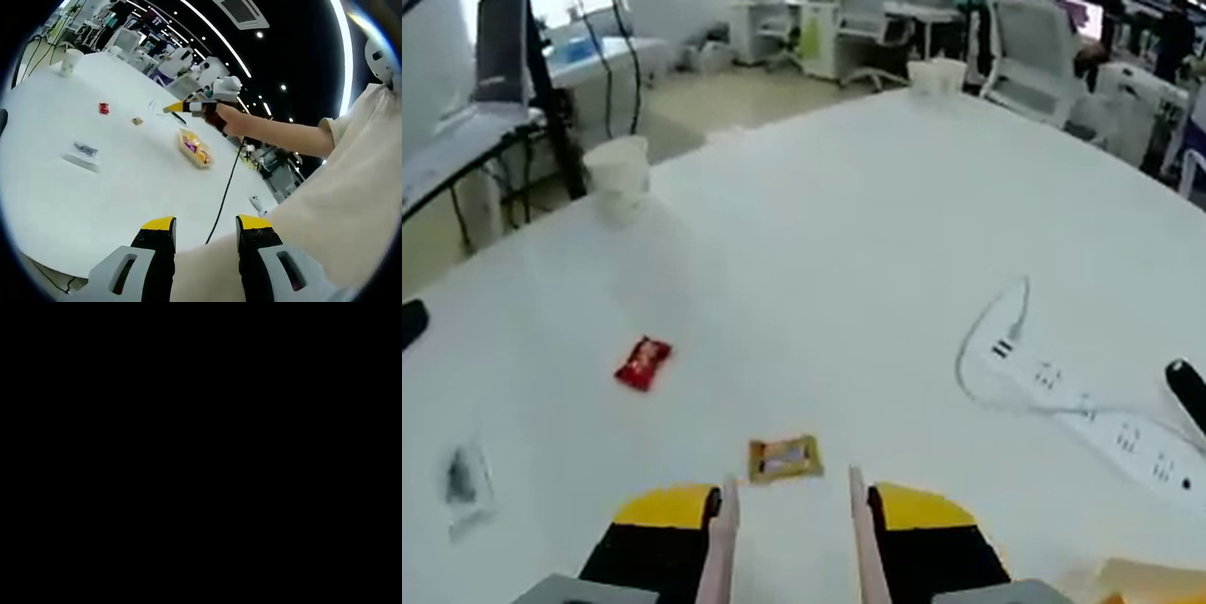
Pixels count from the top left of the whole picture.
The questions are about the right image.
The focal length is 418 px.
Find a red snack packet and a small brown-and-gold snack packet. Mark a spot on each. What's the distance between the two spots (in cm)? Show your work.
Red snack packet: pixel (641, 362), depth ≈ 28.7 cm
Small brown-and-gold snack packet: pixel (787, 458), depth ≈ 23.6 cm
Difference in the image plane ≈ 11.7 cm
Depth difference = 28.7 - 23.6 = 5.1 cm
Straight-line distance = √(difference in the image plane² + depth difference²) = √(11.7² + 5.1²) = 12.8 cm
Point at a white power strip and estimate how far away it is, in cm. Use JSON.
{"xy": [1100, 420], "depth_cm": 23.6}
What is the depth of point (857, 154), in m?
0.54
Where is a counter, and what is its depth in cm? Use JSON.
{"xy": [808, 259], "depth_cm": 38.1}
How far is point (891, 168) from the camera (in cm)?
50.9
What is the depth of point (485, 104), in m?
0.57
